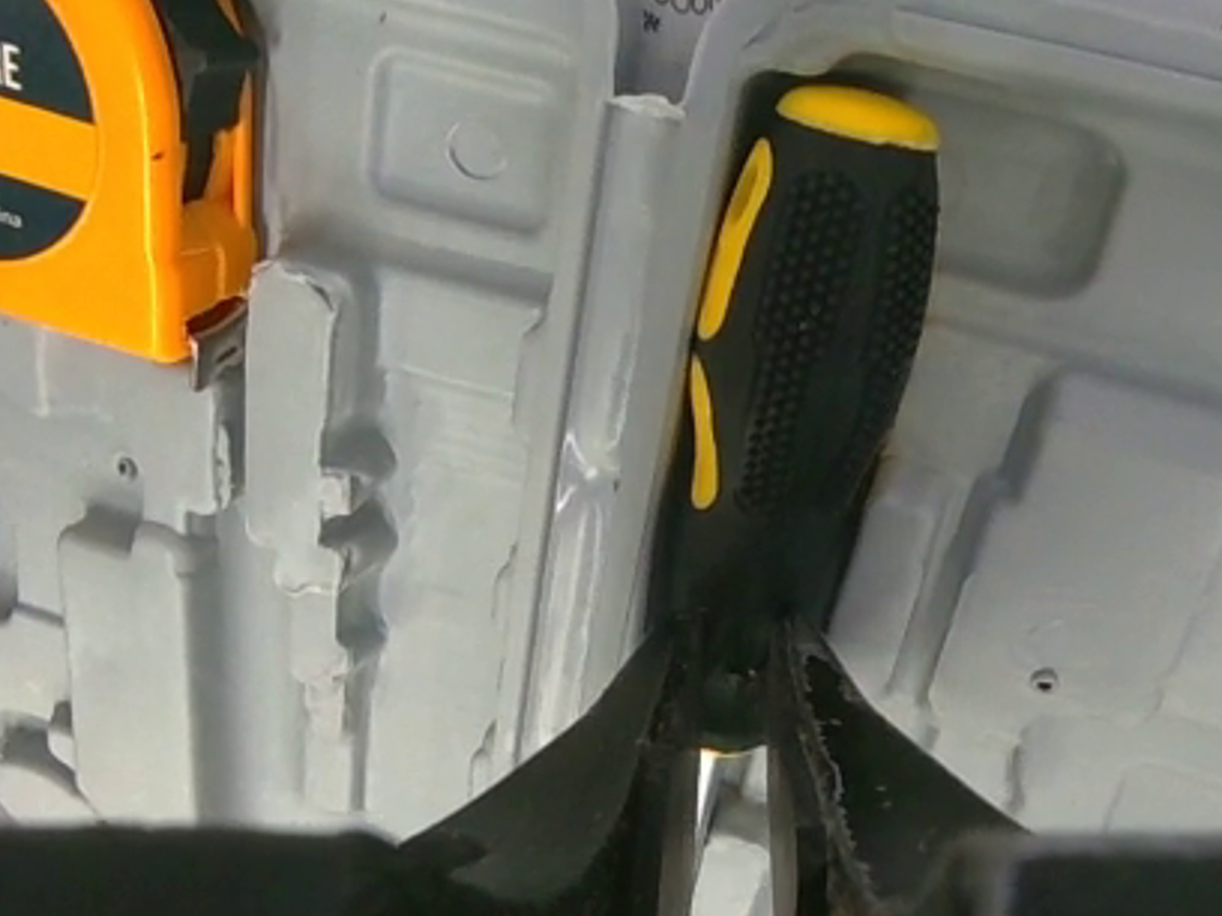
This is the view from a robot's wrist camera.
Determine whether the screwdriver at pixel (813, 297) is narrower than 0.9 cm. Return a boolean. false
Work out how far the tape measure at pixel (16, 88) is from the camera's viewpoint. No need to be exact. Roughly 14 cm from the viewpoint.
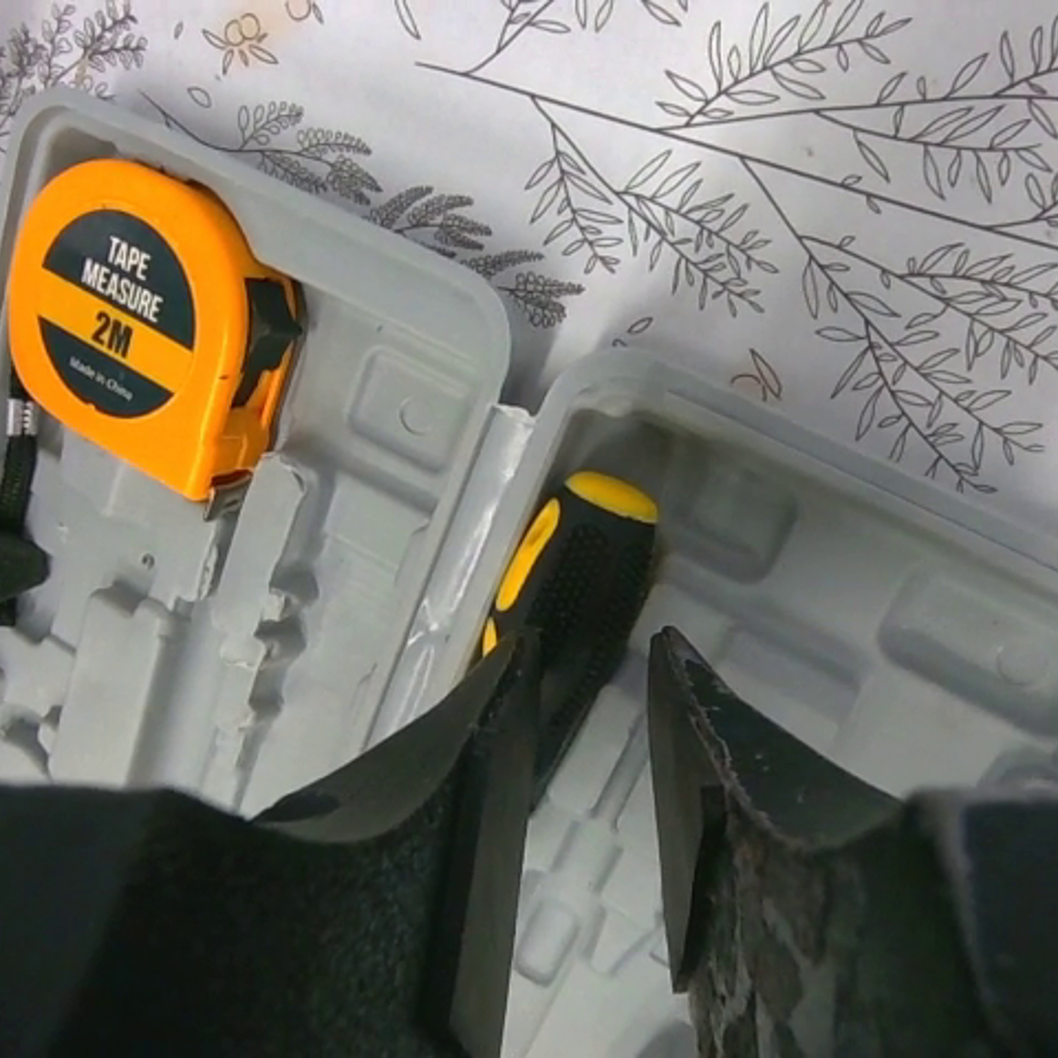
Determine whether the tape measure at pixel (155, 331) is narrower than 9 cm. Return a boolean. true
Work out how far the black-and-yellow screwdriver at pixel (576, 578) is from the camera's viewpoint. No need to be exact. Roughly 15 cm from the viewpoint.
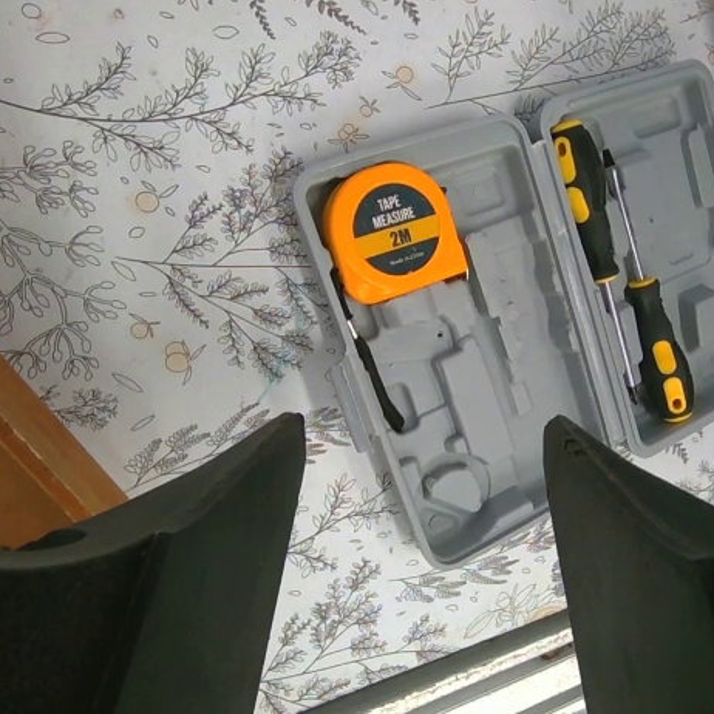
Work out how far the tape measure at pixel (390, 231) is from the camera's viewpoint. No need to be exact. Roughly 27 cm from the viewpoint.
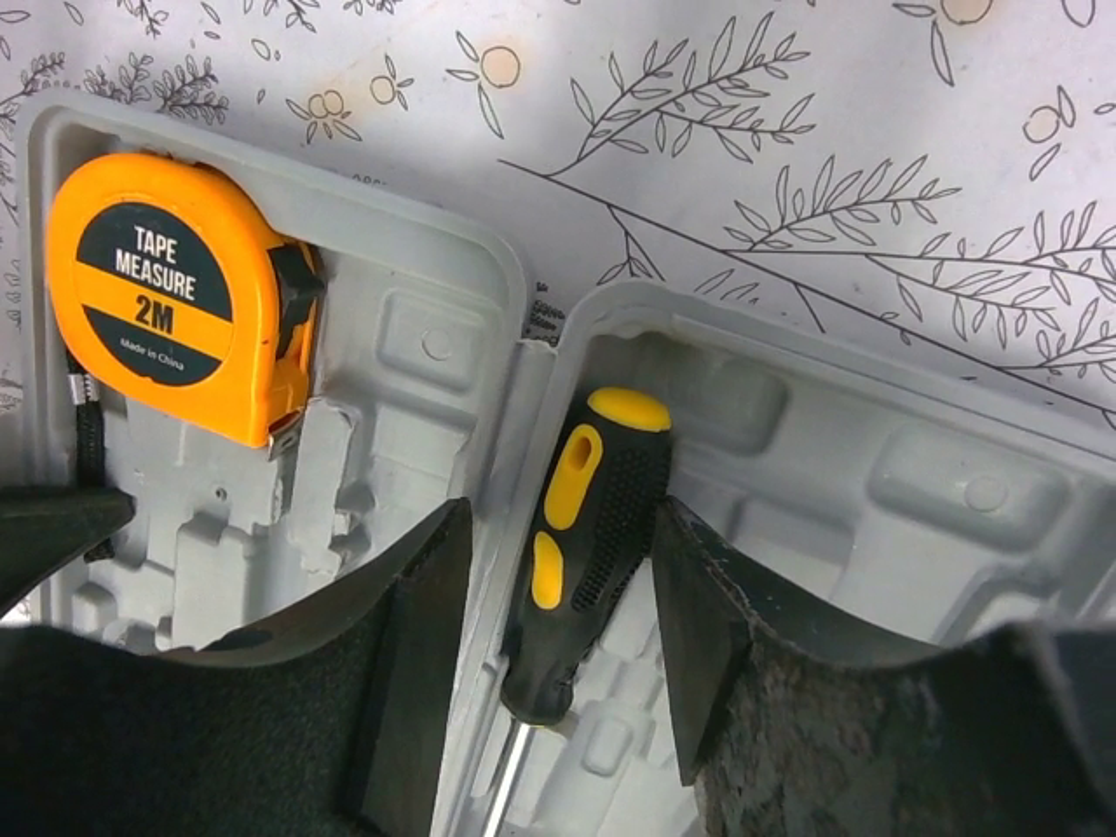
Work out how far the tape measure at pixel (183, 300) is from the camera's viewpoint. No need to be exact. Roughly 15 cm from the viewpoint.
